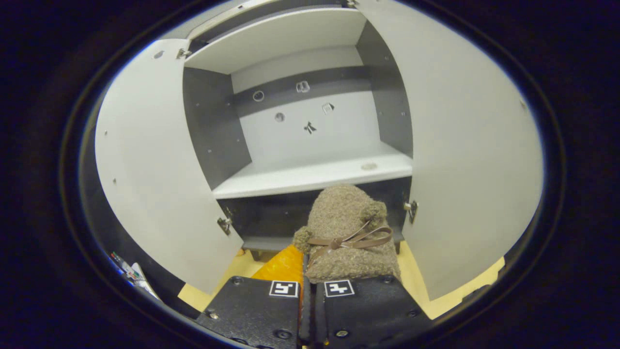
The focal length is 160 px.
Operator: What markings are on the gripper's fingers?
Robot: Each finger has a square black-and-white marker on it.
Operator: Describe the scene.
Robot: A fisheye view shows a white cabinet with its doors open and dark grey panels inside. In front of it, a fuzzy brown item with a ribbon-like bow sits at the black gripper fingers. Something orange lies beside it, and the floor nearby has yellow patches.
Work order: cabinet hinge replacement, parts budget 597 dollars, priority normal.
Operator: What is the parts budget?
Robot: 597 dollars
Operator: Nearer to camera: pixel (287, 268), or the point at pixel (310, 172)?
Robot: pixel (287, 268)
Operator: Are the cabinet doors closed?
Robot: No, the cabinet doors are standing open.
